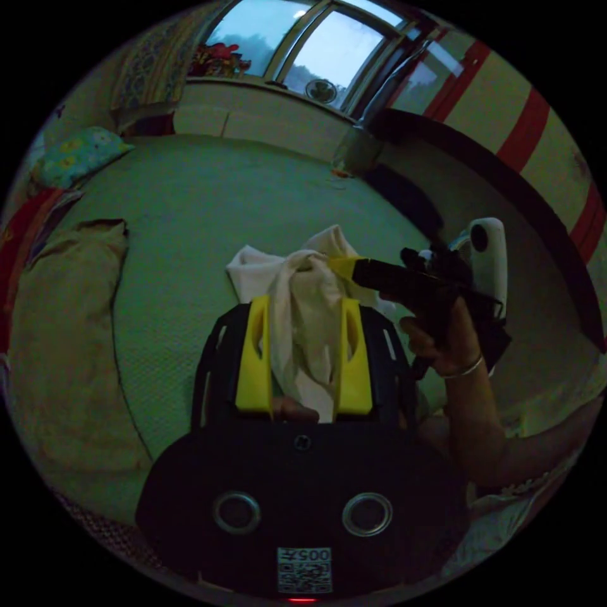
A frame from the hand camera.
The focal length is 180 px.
Input: Judging from the image, how far is the green textured sheet at column 209, row 188 from the spot at column 154, row 343? Round it.
Output: 0.66 metres
Input: Judging from the image, how far is the spot at column 212, row 211 from the spot at column 375, row 159? Round it.
Output: 2.73 metres
Input: Judging from the image, how far is the spot at column 168, row 191 from the spot at column 198, row 246? Round it.
Output: 0.40 metres
Input: Judging from the image, how far is the spot at column 212, row 283 from the spot at column 209, row 320? Round it.
Output: 0.10 metres
Input: Of the two, the spot at column 209, row 320 and the green textured sheet at column 209, row 188, which one is farther back?
Output: the green textured sheet at column 209, row 188
Input: What's the depth of the spot at column 212, row 211 in this frame? Round it.
Output: 0.51 metres
Input: What is the depth value of the spot at column 168, row 191? Round it.
Output: 0.49 metres
